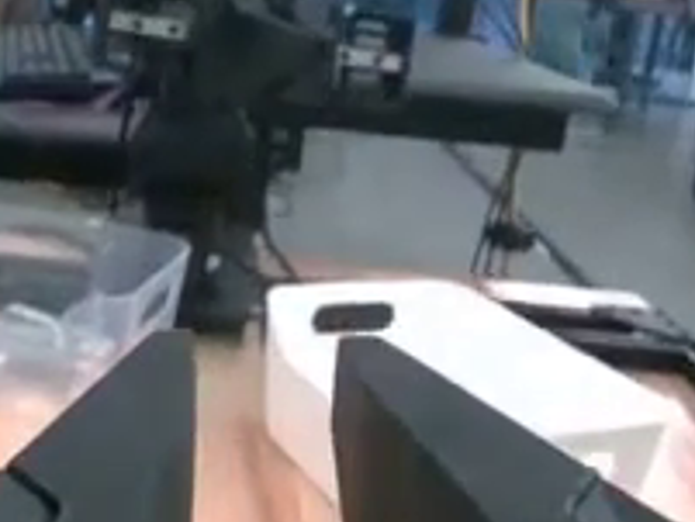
From where this photo was taken, how far away is point [423, 461]?
a: 14.3 in b: 8.7 in c: 5.3 in d: 3.2 in
Answer: d: 3.2 in
What's the distance to point [285, 485] from the camera position?
a: 8.4 in b: 16.7 in c: 11.9 in d: 23.6 in
Answer: d: 23.6 in
Is point [651, 57] at less than 400 in from the camera?
a: Yes b: No
Answer: a: Yes
I want to know how far point [603, 354] is from the camera.
a: 58.5 in b: 33.1 in
Answer: b: 33.1 in
From where the camera sits, does point [489, 489] lie nearer than point [371, 25]?
a: Yes b: No
Answer: a: Yes
How far off is point [198, 188] from whoever took this picture?
a: 50.0 in b: 30.2 in c: 18.2 in
Answer: b: 30.2 in
Estimate, in the real 3D scene, the distance from point [603, 354] to point [423, 461].
a: 51.0 in b: 30.7 in
Answer: b: 30.7 in
